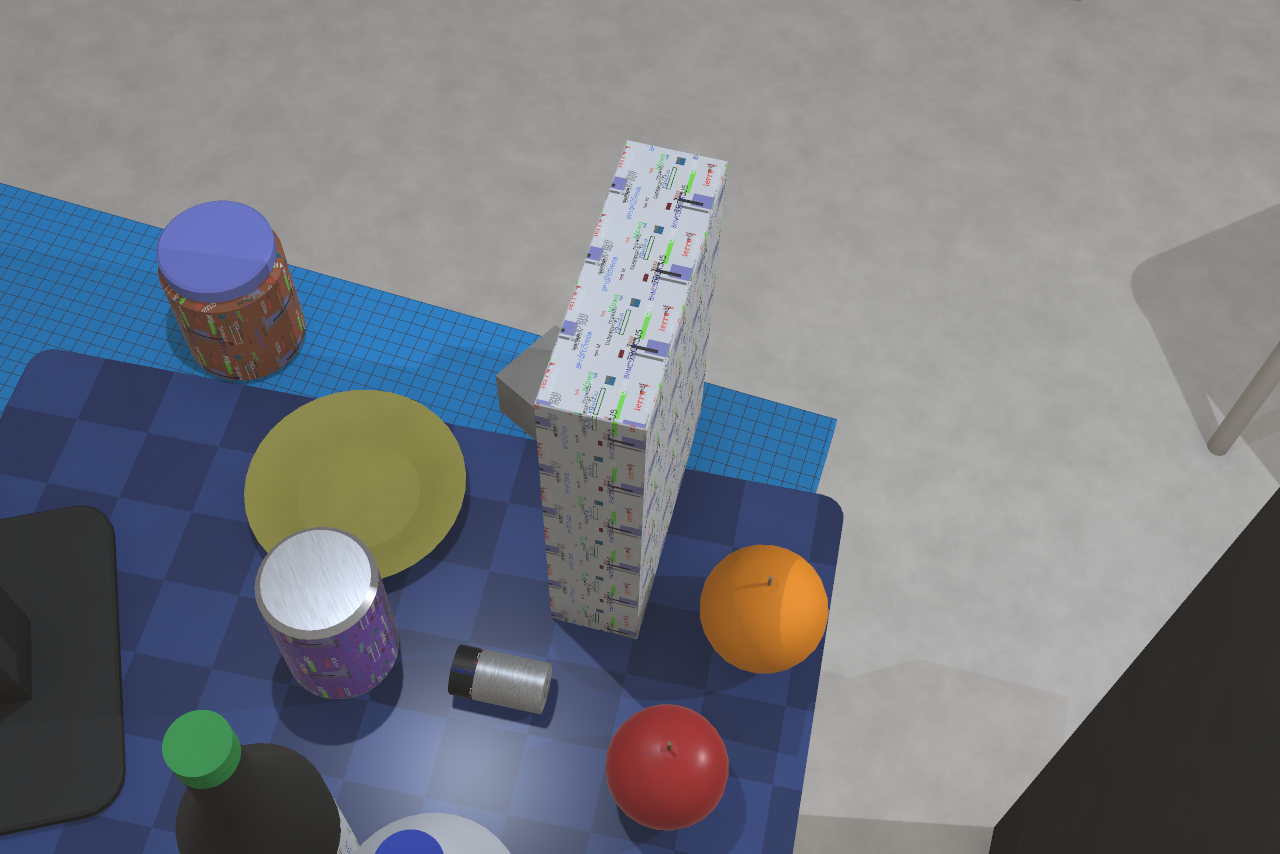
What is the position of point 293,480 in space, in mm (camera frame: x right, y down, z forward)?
(-243, 38, 1031)

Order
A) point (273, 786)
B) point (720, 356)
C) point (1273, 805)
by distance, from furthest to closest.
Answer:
point (720, 356), point (1273, 805), point (273, 786)

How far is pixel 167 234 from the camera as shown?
1.006 meters

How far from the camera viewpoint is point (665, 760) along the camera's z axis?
87.0 cm

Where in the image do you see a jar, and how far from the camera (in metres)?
[230,290], 0.987 metres

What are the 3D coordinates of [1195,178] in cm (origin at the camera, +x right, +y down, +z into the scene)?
(84.4, -37.8, 223.1)

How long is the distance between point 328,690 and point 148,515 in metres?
0.197

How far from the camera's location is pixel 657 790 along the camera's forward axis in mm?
867

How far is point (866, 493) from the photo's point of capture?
1945mm

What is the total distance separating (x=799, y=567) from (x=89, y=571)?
0.476 meters

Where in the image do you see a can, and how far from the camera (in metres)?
(328, 612), 0.870 metres

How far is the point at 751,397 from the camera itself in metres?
1.081

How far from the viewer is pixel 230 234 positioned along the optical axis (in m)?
1.007

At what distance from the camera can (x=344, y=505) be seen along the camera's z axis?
102.5 cm

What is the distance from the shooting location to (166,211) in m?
2.160

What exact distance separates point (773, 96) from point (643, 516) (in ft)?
5.210

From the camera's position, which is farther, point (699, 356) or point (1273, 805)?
point (699, 356)

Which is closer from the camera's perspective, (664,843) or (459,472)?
(664,843)

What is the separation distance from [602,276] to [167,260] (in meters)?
0.365
